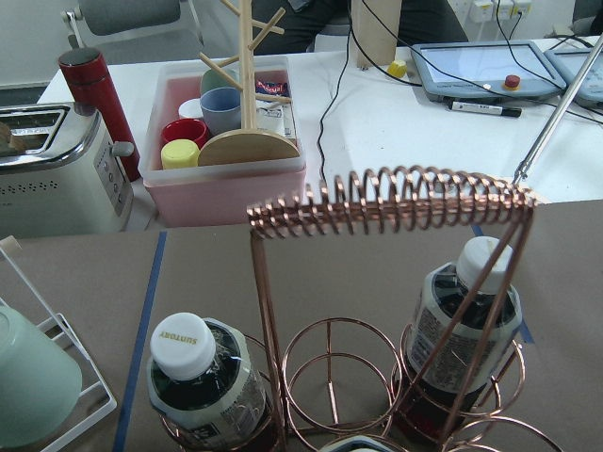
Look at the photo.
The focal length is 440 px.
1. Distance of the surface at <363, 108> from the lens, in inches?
37 in
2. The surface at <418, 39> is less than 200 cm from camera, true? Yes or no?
yes
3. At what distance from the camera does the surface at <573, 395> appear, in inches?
16 in
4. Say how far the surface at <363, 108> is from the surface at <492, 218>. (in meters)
0.84 m
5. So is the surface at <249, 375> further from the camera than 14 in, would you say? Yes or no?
no
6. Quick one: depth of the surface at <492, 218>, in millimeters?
136 mm
